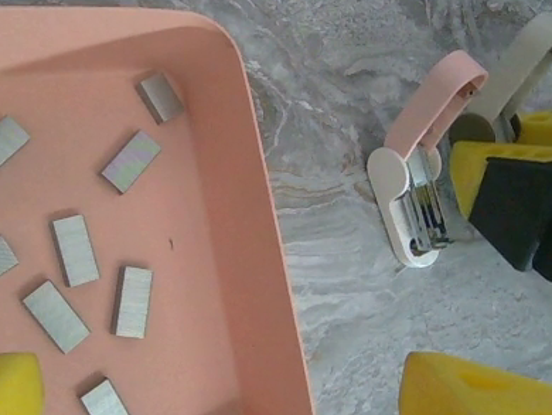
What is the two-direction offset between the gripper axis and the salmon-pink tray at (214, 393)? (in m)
The sideways and vertical offset from the gripper's axis to the salmon-pink tray at (214, 393) is 0.002 meters to the left and 0.110 meters down.
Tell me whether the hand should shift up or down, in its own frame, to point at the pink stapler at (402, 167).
In the gripper's frame, pointing straight at the pink stapler at (402, 167) requires the gripper to move down.
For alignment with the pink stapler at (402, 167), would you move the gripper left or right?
To bring the tool in line with the pink stapler at (402, 167), nudge it right.
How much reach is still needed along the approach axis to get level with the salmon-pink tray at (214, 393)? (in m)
The along-axis distance from the fingertips to the salmon-pink tray at (214, 393) works out to 0.100 meters.
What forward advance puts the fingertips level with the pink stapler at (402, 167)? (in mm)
The forward offset of the pink stapler at (402, 167) from the gripper's fingertips along the gripper's axis is 177 millimeters.
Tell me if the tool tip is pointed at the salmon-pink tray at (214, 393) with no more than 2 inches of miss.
Nope
